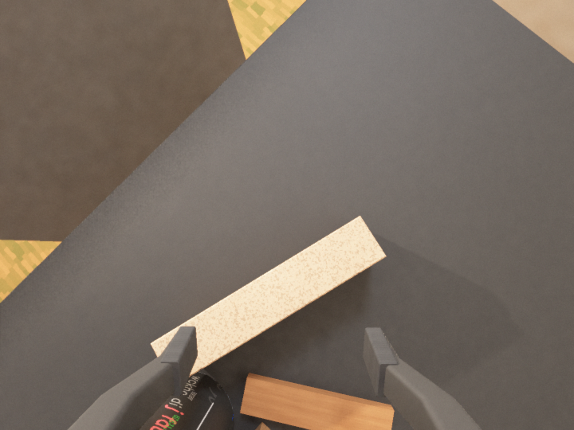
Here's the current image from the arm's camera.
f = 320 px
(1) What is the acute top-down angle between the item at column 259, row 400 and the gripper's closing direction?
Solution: 10 degrees
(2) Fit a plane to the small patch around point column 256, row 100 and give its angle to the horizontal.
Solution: 0 degrees
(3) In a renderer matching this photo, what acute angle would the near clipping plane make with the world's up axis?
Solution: 83 degrees
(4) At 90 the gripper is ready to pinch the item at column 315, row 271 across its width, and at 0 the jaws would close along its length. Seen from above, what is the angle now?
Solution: 32 degrees
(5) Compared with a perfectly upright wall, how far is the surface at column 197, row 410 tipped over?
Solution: 0 degrees
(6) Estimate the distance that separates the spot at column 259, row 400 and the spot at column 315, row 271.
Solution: 113 millimetres
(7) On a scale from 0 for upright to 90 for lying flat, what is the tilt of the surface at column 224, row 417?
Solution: 0 degrees
